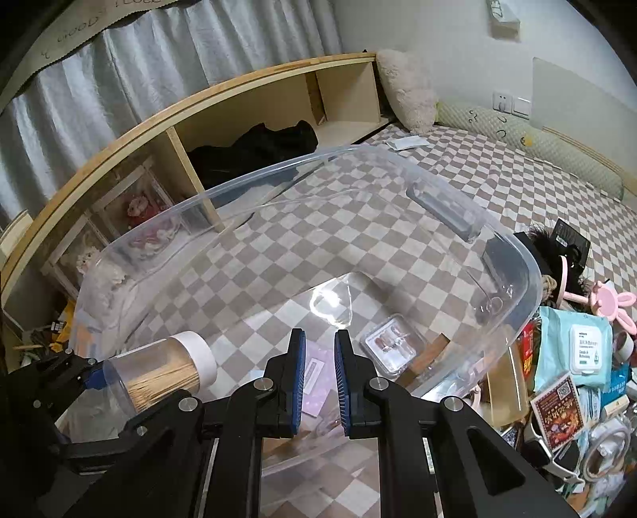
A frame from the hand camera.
point (402, 96) vs the pale purple card near (315, 376) closest = pale purple card near (315, 376)
point (268, 161) depth (centimetres) = 52.6
point (318, 407) depth estimate (centimetres) = 25.7
proximity winner point (266, 397) vs point (244, 199) = point (266, 397)
nearer the camera, point (325, 478) or point (332, 388) = point (325, 478)
